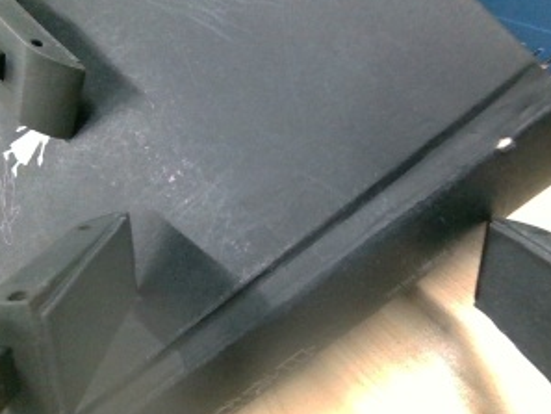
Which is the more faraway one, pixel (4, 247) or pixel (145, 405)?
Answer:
pixel (4, 247)
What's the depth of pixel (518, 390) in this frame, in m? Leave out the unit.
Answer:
0.110
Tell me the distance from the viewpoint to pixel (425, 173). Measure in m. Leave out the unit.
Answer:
0.087
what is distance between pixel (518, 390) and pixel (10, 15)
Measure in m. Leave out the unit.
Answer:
0.161
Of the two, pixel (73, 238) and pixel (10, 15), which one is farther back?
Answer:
pixel (10, 15)
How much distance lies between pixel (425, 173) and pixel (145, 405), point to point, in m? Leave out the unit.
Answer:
0.078
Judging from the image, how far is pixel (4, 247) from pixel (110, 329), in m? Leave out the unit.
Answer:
0.072
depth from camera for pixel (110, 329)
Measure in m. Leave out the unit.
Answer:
0.076
